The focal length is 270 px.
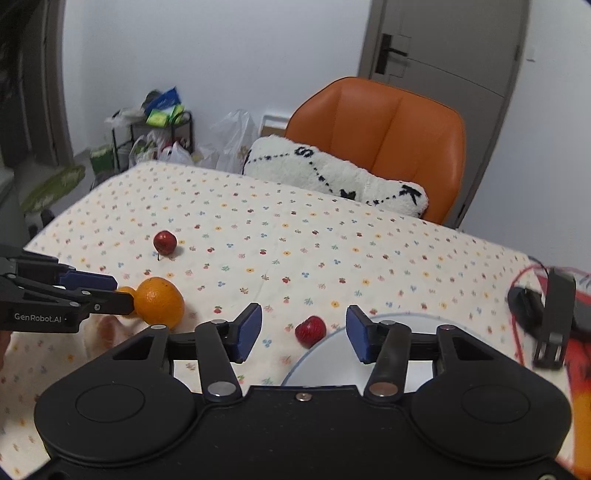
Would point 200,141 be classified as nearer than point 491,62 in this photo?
No

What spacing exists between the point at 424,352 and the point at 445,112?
656 millimetres

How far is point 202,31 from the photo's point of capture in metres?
1.242

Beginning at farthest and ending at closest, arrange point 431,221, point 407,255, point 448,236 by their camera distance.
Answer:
point 431,221 → point 448,236 → point 407,255

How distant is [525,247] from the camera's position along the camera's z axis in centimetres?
89.6

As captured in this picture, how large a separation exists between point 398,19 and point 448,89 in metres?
0.473

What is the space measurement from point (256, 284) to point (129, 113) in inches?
73.26

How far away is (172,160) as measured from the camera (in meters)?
1.282

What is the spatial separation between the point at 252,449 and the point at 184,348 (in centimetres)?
5.5

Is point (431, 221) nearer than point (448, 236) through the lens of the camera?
No

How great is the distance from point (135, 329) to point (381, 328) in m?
0.202

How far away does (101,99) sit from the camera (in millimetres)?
1619

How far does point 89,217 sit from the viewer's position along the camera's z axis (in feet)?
0.962

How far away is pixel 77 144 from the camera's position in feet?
6.044

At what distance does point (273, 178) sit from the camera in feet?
2.149

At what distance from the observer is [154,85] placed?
1.509 meters

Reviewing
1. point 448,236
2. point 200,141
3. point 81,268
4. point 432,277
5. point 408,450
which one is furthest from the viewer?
point 200,141

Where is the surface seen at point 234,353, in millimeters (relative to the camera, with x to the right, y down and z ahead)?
(-26, 41, 95)

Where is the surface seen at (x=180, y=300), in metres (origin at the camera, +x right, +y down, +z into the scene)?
(-0.100, 0.046, 0.203)

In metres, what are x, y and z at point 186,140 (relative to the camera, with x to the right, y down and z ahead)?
(-0.795, -0.699, 1.663)

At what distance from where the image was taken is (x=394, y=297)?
0.267 m

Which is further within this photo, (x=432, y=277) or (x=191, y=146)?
(x=191, y=146)

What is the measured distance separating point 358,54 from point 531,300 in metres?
1.444
